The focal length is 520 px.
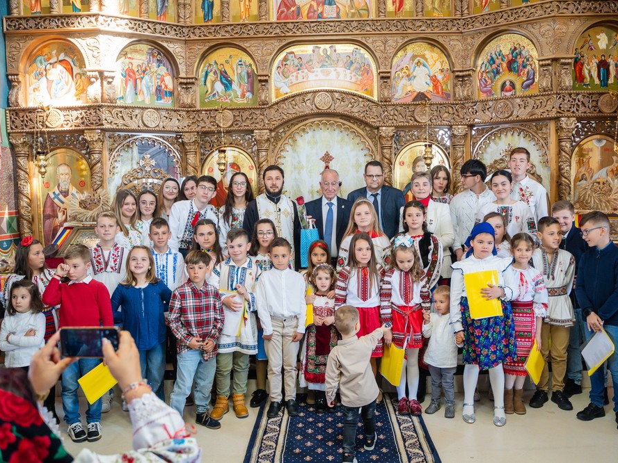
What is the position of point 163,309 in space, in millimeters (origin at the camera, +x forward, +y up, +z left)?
(5100, -750, 1401)

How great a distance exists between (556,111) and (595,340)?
454cm

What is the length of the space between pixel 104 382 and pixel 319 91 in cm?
610

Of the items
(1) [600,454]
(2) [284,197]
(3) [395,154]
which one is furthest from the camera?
(3) [395,154]

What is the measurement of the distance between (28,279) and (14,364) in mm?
1137

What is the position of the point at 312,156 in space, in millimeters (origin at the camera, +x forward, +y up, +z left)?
(9282, 1336, -70)

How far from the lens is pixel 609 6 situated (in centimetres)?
800

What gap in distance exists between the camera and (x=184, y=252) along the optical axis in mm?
6230

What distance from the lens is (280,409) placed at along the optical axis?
5.24m

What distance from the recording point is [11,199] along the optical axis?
27.8 ft

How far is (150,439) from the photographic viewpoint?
6.71 feet

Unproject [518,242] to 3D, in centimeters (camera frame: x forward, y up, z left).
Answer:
(502, -10, -202)

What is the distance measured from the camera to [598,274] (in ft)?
15.9

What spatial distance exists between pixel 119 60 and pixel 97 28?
1.85ft

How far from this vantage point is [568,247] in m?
5.79

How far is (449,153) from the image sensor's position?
898 centimetres

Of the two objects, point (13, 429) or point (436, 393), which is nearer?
point (13, 429)

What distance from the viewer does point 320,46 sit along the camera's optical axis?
9.18 meters

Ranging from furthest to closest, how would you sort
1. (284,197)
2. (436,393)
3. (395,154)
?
(395,154), (284,197), (436,393)

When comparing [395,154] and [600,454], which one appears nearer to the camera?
[600,454]

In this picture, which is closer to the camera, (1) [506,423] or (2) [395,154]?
(1) [506,423]

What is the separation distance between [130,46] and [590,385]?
8410 mm

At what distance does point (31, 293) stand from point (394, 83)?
6.64 meters
